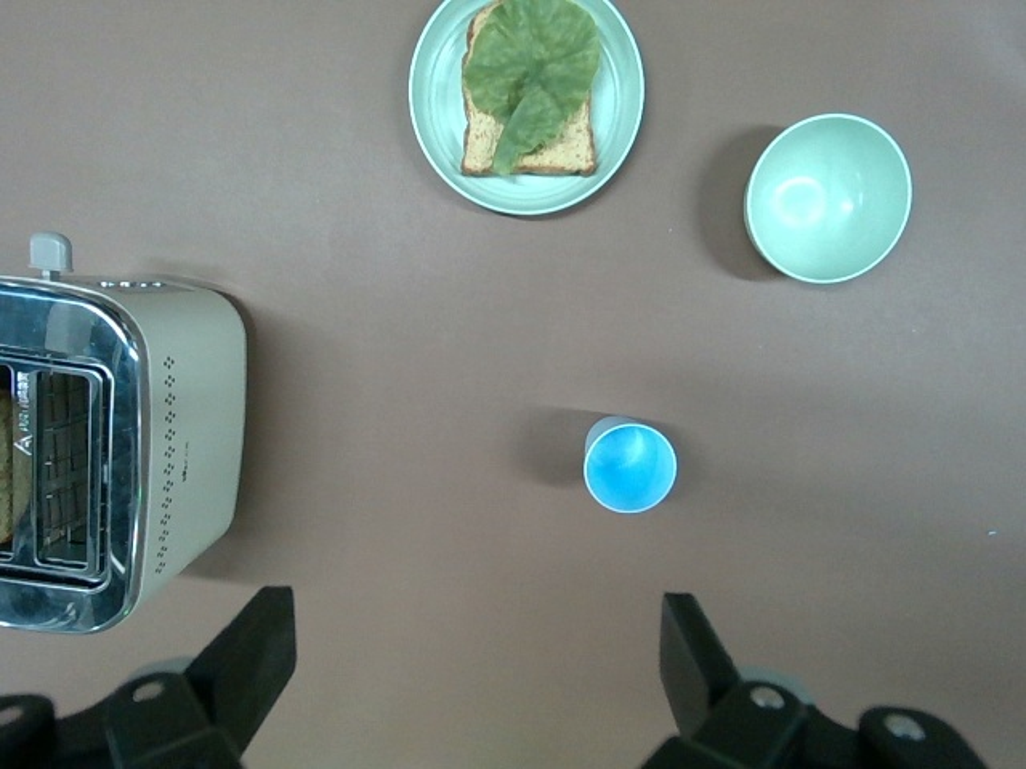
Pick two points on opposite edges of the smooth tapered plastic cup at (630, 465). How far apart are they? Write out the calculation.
Real span ≈ 8.2 cm
Edge pixels: (584, 465), (675, 465)
Span in pixels = 675 - 584 = 91 px
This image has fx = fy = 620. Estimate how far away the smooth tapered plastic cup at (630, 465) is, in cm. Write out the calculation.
Distance = focal length × real span / span in pixels = 620 × 8.2 / 91 = 55.9 cm
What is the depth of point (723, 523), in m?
0.612
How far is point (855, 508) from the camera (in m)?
0.608
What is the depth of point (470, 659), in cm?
63.9
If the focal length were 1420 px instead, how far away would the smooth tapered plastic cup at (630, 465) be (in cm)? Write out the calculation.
Distance = focal length × real span / span in pixels = 1420 × 8.2 / 91 = 128.0 cm
